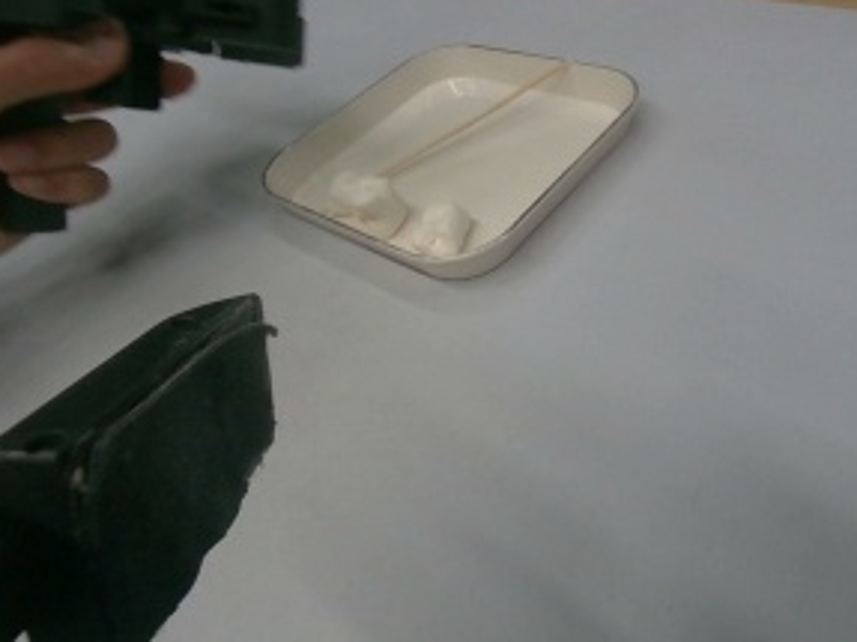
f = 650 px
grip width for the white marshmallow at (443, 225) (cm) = 2.2
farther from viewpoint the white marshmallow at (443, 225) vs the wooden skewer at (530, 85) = wooden skewer
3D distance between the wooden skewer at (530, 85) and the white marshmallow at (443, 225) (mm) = 127
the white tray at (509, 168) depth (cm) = 31.3
